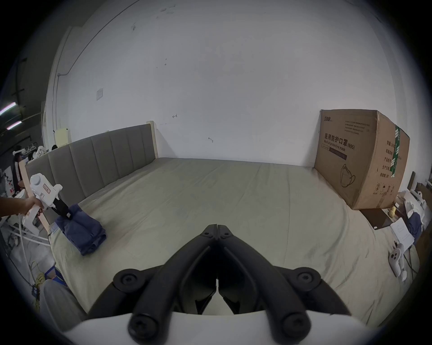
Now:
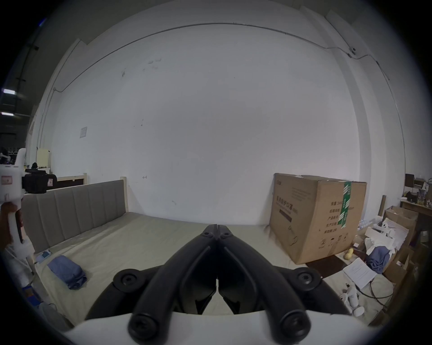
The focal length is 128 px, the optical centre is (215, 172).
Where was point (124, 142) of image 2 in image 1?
[147, 86]
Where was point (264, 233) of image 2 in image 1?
[312, 174]
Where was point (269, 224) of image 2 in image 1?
[315, 167]
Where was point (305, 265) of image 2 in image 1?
[359, 212]
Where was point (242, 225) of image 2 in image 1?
[287, 165]
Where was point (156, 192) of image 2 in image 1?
[188, 131]
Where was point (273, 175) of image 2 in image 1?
[319, 112]
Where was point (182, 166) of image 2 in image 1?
[218, 97]
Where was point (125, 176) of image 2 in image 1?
[152, 120]
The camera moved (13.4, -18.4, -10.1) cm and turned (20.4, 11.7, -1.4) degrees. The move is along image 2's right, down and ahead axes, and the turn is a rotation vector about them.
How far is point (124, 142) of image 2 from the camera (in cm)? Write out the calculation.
Match in image 1: (147, 86)
Lens distortion: too large to triangulate
Estimated depth ≈ 116.6 cm
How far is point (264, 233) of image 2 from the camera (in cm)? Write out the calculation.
Match in image 1: (312, 174)
Lens distortion: too large to triangulate
Estimated depth ≈ 93.8 cm
